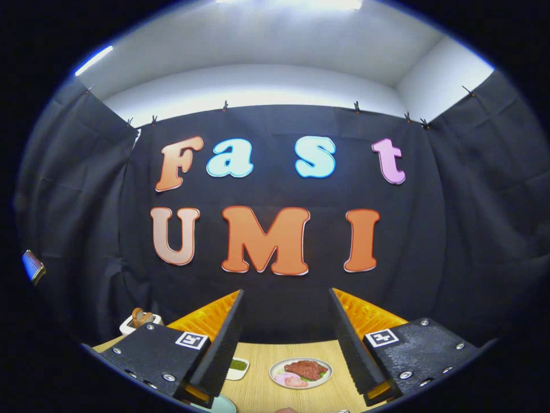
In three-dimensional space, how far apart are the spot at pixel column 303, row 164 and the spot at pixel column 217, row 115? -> Roughly 25.2 inches.
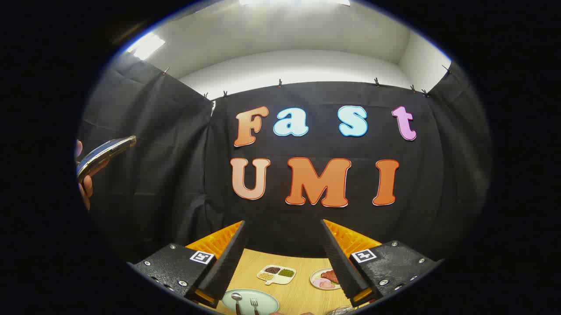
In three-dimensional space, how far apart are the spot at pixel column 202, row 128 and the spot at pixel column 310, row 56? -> Roughly 51.1 inches.
